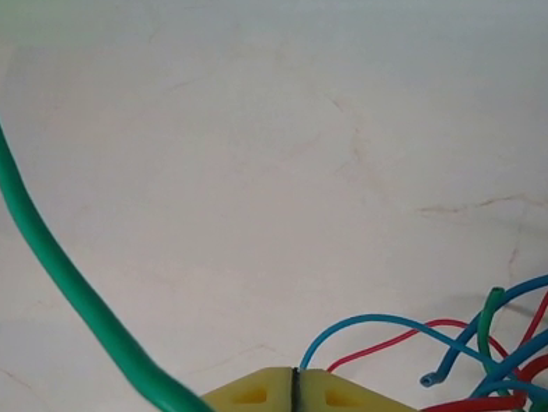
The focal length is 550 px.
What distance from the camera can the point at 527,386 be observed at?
0.148 m

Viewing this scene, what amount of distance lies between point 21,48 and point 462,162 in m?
0.374

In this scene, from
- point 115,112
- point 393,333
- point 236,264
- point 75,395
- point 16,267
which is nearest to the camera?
point 393,333

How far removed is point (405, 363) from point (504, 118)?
0.093 m

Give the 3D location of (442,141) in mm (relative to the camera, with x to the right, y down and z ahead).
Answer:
(62, -24, 200)

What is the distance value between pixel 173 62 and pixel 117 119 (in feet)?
0.171

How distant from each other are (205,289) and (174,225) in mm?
41

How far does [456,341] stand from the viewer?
0.180 m

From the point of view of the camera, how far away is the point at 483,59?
0.197 m

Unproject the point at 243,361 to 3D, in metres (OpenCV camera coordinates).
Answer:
(-0.013, 0.067, 0.238)

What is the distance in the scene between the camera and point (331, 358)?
0.695 ft

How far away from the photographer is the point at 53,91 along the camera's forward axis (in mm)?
387

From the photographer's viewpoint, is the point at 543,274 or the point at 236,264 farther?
the point at 236,264

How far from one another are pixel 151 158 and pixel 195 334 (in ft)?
0.336

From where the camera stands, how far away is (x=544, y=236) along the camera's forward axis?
17.2cm

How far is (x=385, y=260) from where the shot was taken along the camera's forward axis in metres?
0.205

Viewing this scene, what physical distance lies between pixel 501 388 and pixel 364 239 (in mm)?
77

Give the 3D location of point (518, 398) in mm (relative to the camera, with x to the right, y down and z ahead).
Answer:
(68, 53, 149)

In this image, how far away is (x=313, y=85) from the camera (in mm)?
244

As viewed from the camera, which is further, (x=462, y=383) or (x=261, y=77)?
(x=261, y=77)

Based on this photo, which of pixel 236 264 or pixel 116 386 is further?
pixel 116 386

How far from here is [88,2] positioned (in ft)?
1.255

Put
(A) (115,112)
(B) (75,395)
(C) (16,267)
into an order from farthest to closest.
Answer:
(C) (16,267), (A) (115,112), (B) (75,395)
